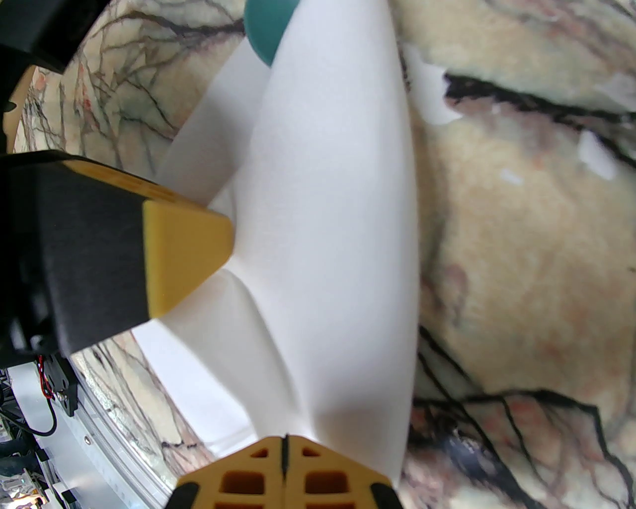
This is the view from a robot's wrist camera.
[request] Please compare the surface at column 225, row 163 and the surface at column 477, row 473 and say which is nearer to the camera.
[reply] The surface at column 477, row 473
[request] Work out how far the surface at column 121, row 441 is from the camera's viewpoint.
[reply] 0.202 m
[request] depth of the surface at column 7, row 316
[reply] 0.073 m
